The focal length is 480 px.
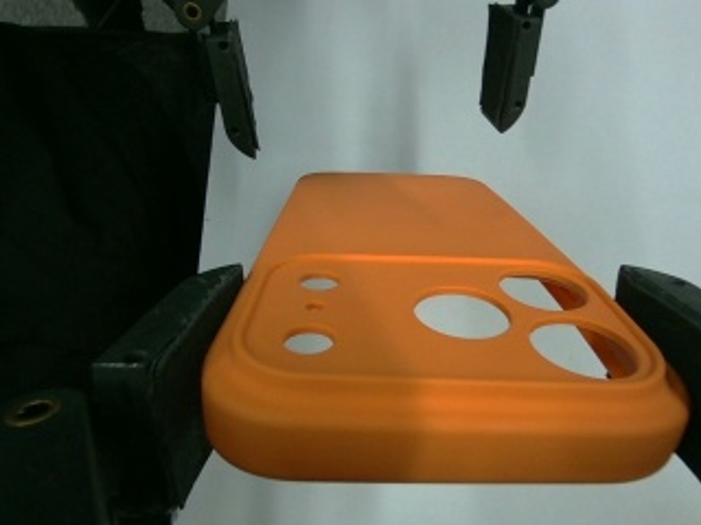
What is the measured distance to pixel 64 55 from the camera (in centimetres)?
34.3

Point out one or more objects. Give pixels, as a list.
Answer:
- orange phone case [417,318]

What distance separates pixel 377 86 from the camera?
272mm

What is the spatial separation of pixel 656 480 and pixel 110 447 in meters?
0.27

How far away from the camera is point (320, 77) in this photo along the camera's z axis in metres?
0.27

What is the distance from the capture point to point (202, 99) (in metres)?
0.38

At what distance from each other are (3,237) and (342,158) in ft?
0.57

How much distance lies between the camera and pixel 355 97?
27.0cm

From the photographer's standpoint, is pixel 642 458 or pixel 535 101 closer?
pixel 642 458

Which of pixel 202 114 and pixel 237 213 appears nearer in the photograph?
pixel 237 213

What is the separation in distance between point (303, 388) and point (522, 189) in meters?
0.23

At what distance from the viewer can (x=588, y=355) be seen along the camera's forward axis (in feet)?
0.81

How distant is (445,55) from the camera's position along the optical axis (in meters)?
0.28

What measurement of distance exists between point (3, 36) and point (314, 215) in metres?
0.30

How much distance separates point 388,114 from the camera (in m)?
0.27

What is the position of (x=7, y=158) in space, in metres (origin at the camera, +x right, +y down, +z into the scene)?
(-0.177, -0.054, 0.260)

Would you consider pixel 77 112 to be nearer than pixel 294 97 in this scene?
No

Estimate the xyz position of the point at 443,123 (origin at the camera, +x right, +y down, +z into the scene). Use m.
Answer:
(0.054, -0.080, 0.270)
